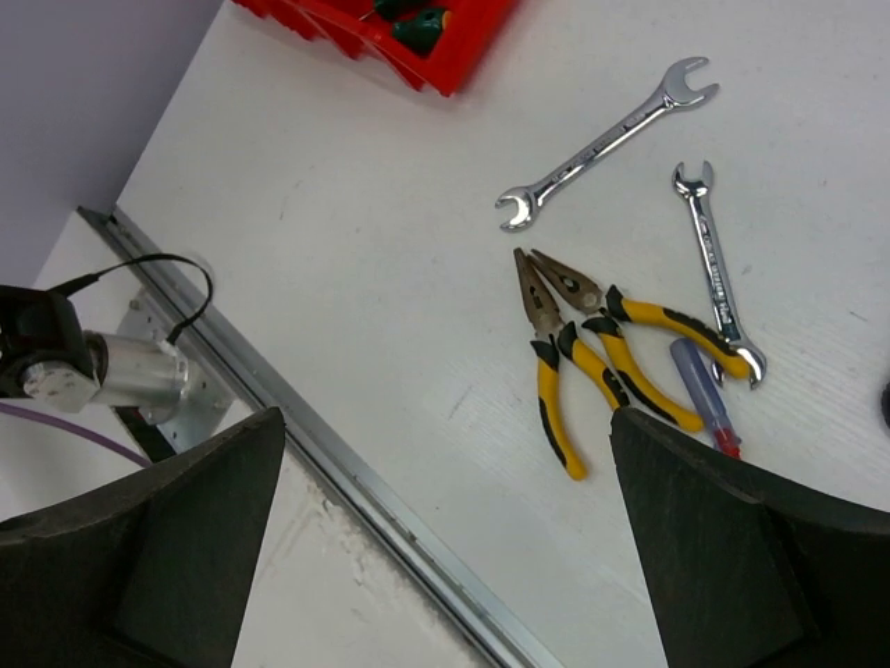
Aligning the TCP with the metal rail requires a shift to the right.
